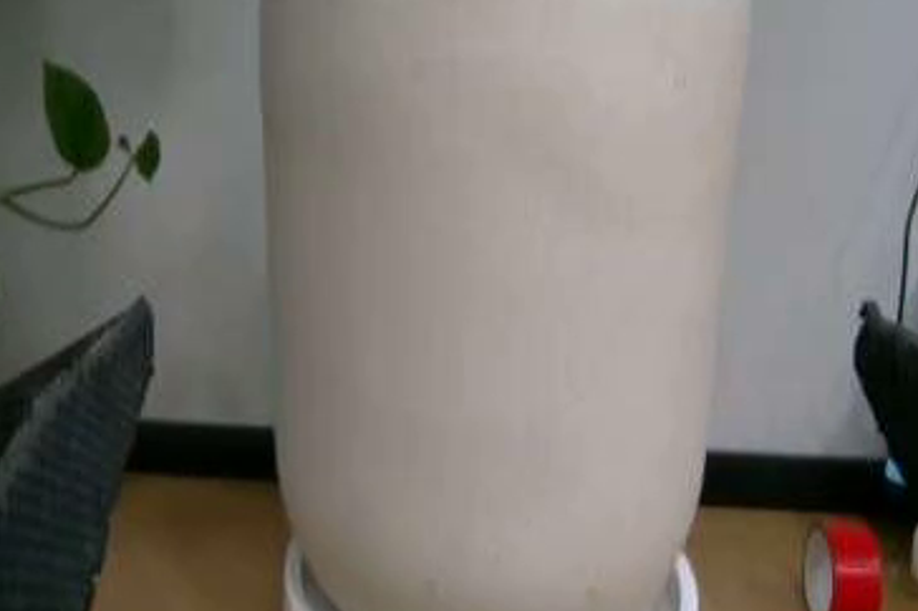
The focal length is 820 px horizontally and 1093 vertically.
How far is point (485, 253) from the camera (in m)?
0.55
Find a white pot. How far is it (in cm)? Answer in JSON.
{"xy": [500, 152], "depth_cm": 53.8}
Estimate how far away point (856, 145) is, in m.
1.04
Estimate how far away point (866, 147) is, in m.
1.04
